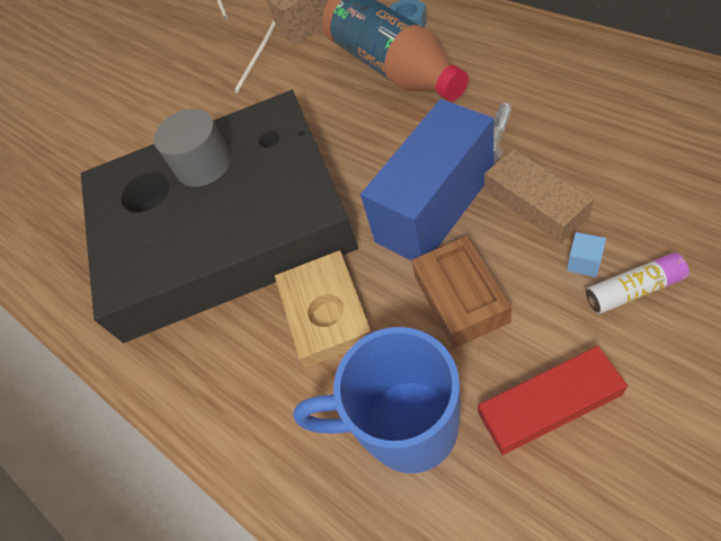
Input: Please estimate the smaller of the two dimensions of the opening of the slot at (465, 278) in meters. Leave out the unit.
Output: 0.024
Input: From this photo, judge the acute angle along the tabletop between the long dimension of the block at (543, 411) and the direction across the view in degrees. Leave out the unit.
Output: 23
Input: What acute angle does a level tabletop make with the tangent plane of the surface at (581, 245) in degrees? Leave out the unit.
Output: 0
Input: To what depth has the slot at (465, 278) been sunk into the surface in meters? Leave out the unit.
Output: 0.007
